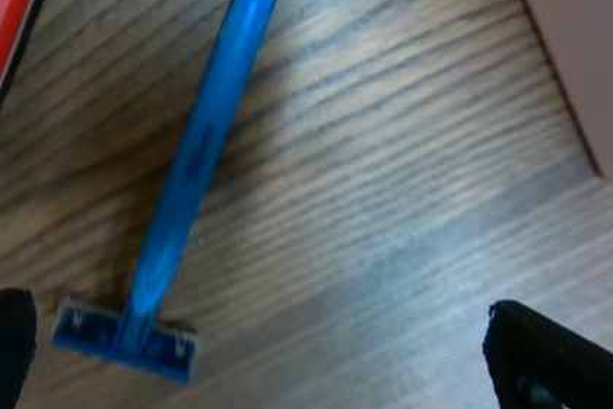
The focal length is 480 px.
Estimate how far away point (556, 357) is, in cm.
7.3
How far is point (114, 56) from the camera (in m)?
0.126
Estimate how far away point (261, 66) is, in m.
0.129
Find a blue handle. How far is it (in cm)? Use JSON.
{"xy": [245, 24], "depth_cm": 11.7}
